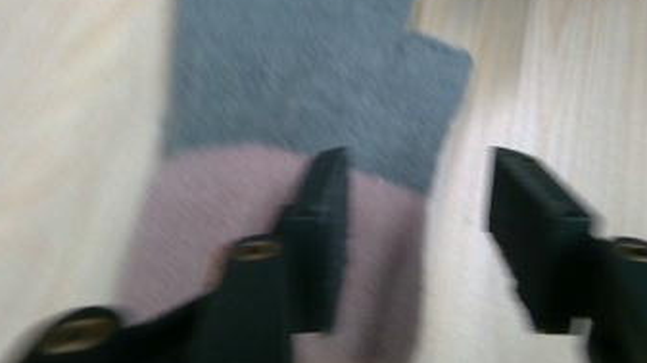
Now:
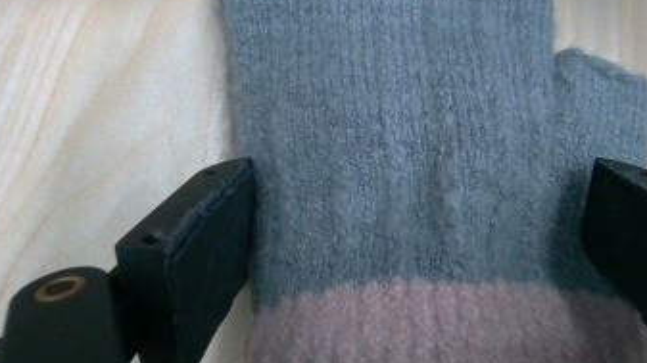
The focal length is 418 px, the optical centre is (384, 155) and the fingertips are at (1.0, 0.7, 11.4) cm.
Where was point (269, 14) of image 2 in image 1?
out of view
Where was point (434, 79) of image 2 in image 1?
[307, 38]
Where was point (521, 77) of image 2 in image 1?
[370, 43]
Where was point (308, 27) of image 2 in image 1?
out of view
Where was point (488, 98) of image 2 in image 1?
[340, 51]
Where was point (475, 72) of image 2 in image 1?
[337, 35]
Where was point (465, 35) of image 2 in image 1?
[338, 14]
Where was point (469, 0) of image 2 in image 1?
out of view
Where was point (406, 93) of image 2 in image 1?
[286, 45]
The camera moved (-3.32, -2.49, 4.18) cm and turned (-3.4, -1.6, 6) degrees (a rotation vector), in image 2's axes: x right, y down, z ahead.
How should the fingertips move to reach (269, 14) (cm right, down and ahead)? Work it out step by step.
Same point in image 1: out of view, so can't triangulate
Estimated depth ≈ 10.0 cm
Right of the camera = (x − centre x) × depth ÷ focal length = (269 − 384) × 10.0 ÷ 418 = -2.8 cm
Down from the camera = (y − centre y) × depth ÷ focal length = (14 − 155) × 10.0 ÷ 418 = -3.4 cm
From the fingertips = (right, down, depth) − fingertips = (-2.8, -3.4, 10.0) − (1.0, 0.7, 11.4) = (-3.8, -4.1, -1.4) cm
Between the fingers? no
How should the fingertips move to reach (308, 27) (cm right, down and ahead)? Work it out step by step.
Same point in image 1: out of view, so can't triangulate
Estimated depth ≈ 9.7 cm
Right of the camera = (x − centre x) × depth ÷ focal length = (308 − 384) × 9.7 ÷ 418 = -1.8 cm
Down from the camera = (y − centre y) × depth ÷ focal length = (27 − 155) × 9.7 ÷ 418 = -3.0 cm
From the fingertips = (right, down, depth) − fingertips = (-1.8, -3.0, 9.7) − (1.0, 0.7, 11.4) = (-2.8, -3.7, -1.7) cm
Between the fingers? no
